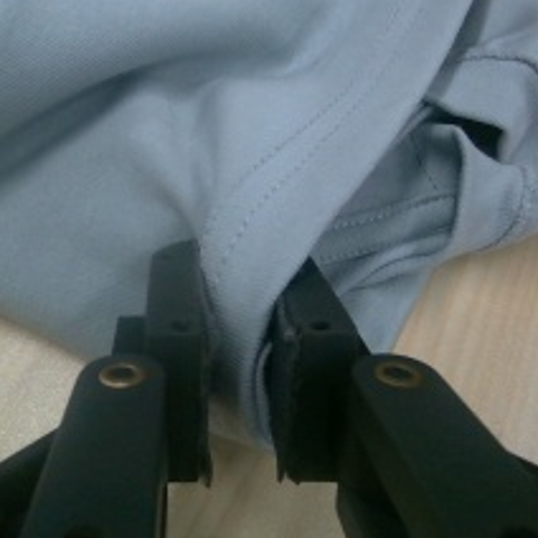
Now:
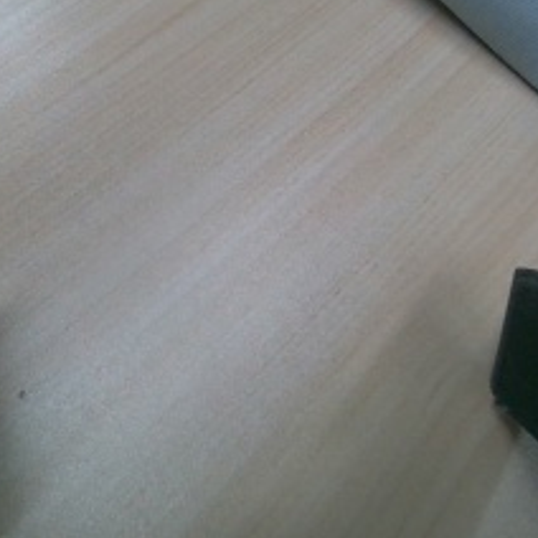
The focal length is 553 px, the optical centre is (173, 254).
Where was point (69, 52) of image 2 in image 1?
out of view
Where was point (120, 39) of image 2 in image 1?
out of view
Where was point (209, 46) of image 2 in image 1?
out of view
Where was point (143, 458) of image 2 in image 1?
out of view
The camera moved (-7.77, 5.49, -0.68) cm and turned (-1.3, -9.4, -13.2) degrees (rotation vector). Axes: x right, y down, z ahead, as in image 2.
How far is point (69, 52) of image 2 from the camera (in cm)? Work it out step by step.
Same point in image 1: out of view, so can't triangulate
Estimated depth ≈ 13.4 cm
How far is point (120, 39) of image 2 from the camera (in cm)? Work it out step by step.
Same point in image 1: out of view, so can't triangulate
Estimated depth ≈ 13.6 cm
